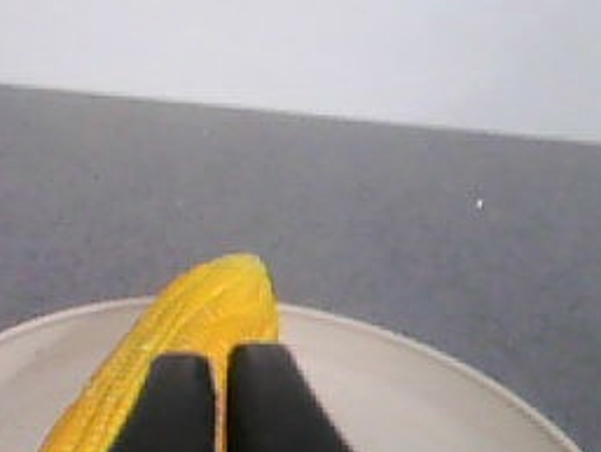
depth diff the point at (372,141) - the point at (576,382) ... 8 inches.
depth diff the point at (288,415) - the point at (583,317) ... -16 inches.
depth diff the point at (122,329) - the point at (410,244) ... -6 inches.
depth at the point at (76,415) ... 12 inches.
